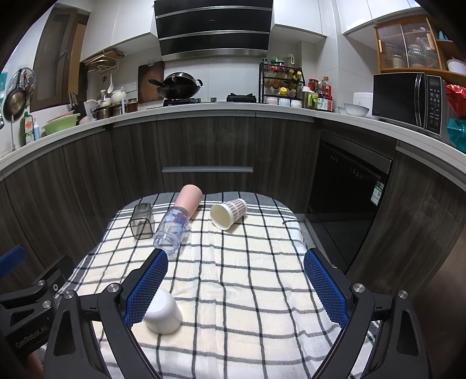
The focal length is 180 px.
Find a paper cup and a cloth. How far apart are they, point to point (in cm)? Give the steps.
Paper cup: pixel (224, 215), depth: about 46.0 cm
Cloth: pixel (254, 316), depth: about 25.7 cm
Gap across the image: about 17.0 cm
Depth gap = 46.0 - 25.7 = 20.3 cm
Total distance = sqrt(gap across the image^2 + depth gap^2) = sqrt(17.0^2 + 20.3^2) = 26.5 cm
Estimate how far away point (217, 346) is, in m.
0.20
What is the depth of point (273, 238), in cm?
44.4
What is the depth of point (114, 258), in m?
0.35
